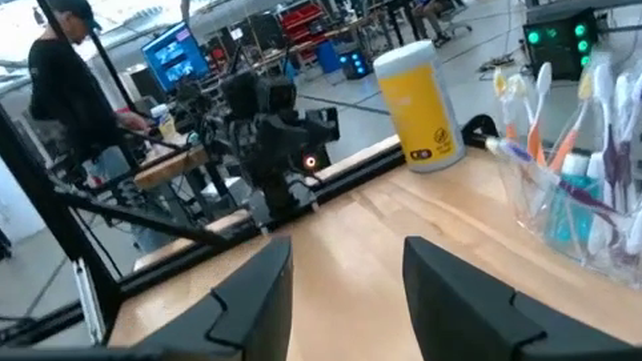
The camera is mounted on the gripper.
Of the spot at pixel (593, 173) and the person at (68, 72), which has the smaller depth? the spot at pixel (593, 173)
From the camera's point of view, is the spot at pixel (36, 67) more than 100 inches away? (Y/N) N
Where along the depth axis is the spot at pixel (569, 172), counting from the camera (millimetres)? ~457 millimetres
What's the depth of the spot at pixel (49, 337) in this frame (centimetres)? ~76.8 centimetres
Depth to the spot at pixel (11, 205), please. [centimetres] ~513.6 centimetres
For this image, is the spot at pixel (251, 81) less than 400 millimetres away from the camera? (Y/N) N
